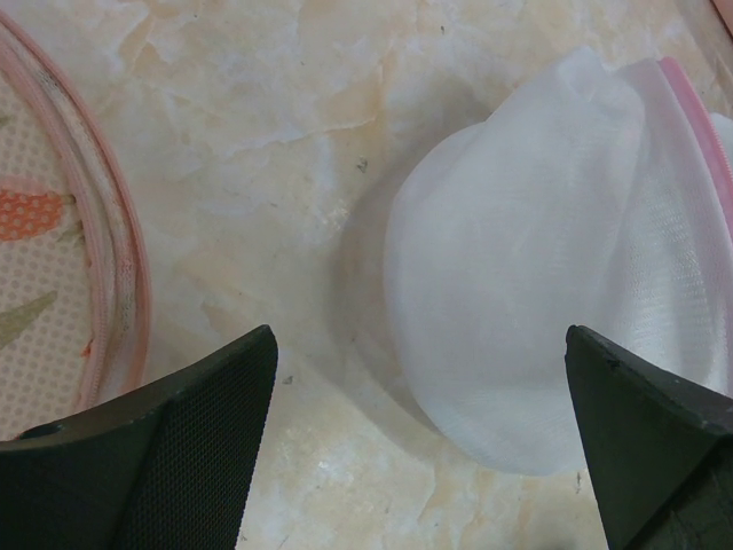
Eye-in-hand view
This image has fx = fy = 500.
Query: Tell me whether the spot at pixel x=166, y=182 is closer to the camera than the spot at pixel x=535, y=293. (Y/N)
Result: N.
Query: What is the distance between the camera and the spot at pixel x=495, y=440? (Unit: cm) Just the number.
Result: 18.7
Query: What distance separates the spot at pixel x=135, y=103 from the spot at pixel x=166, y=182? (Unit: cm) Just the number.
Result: 3.1
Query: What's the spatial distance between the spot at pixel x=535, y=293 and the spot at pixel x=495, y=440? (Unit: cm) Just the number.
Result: 6.1
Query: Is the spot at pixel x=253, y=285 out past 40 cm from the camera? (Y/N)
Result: N.
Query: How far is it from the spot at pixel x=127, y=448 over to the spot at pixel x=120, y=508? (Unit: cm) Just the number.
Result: 0.8
